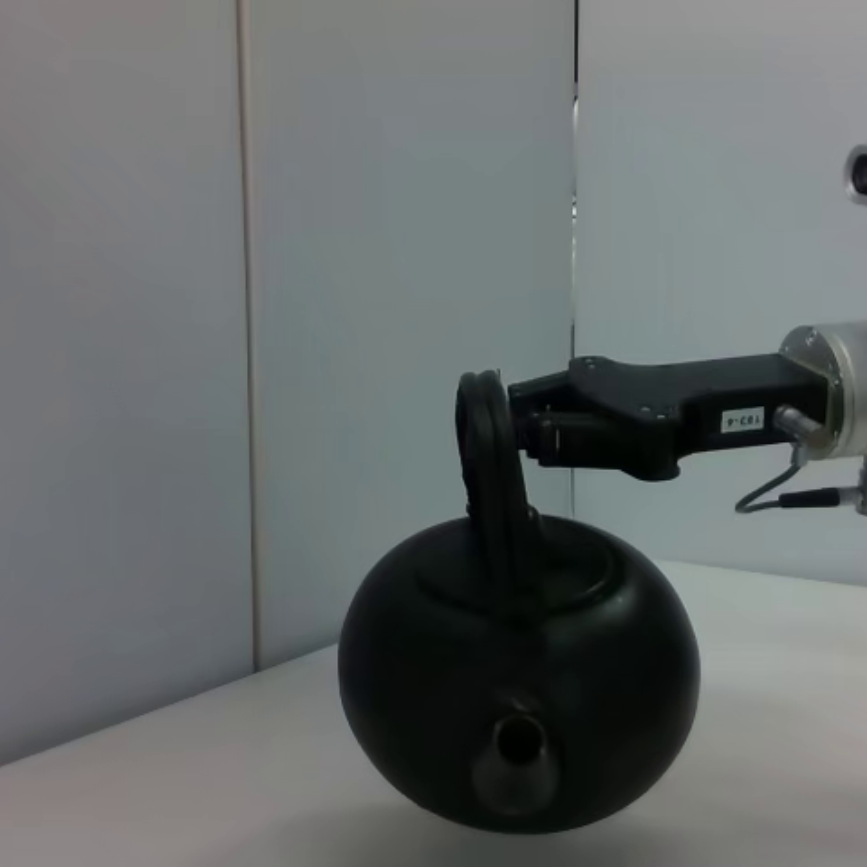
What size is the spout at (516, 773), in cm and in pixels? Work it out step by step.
Actual size ≈ 3.3 cm
Endpoints: (516, 714), (516, 815)
Size in pixels = 815 − 714 = 101 px
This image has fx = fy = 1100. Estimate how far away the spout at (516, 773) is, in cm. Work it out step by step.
Depth = focal length × actual size / size in pixels = 1100 × 3.3 / 101 = 35.9 cm
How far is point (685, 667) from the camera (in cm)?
37.7
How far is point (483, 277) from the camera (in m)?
0.827
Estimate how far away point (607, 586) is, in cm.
37.3
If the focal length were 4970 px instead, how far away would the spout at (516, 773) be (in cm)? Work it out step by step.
Depth = focal length × actual size / size in pixels = 4970 × 3.3 / 101 = 162.4 cm
